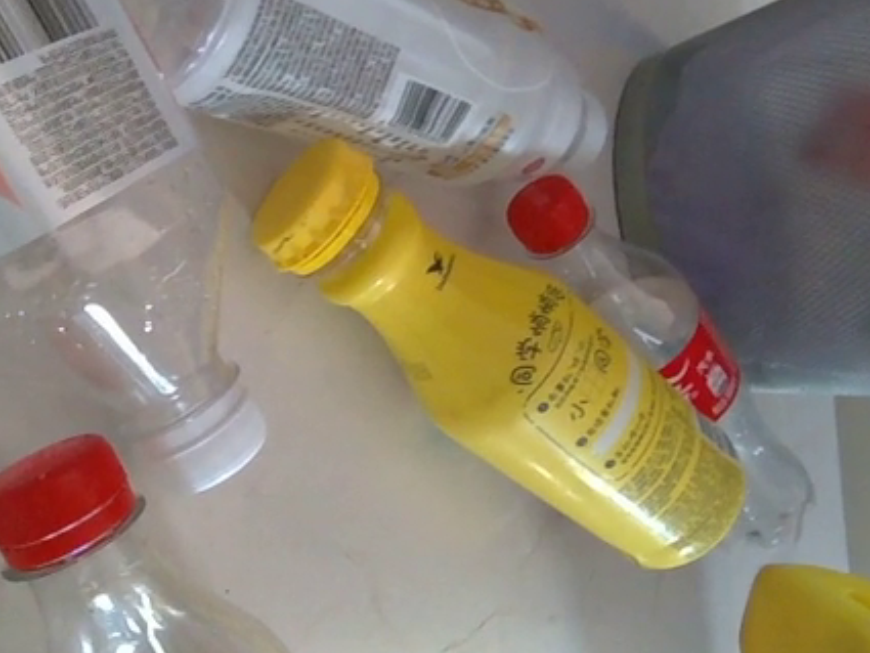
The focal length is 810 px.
<question>If a person described the red cap @ [64, 496] as being to the left of the yellow bottle @ [514, 367] here, did they get it right?
Options: no | yes</question>
<answer>yes</answer>
<question>If they were matching objects, which would take up more pixels in this wrist-camera shot, the red cap @ [64, 496] or the yellow bottle @ [514, 367]?
Options: the yellow bottle | the red cap</question>
<answer>the red cap</answer>
<question>Ranking the objects by how close they appear to the image's bottom edge, closest first, does the yellow bottle @ [514, 367] rank above the red cap @ [64, 496]?
Options: no | yes</question>
<answer>no</answer>
<question>If the wrist turned the camera toward the red cap @ [64, 496], would it be turning right or left?
Options: right | left</question>
<answer>left</answer>
<question>Using the usual image convention with the origin at the top-left corner, which has a smaller row index: the yellow bottle @ [514, 367] or the red cap @ [64, 496]?
Options: the red cap | the yellow bottle</question>
<answer>the yellow bottle</answer>
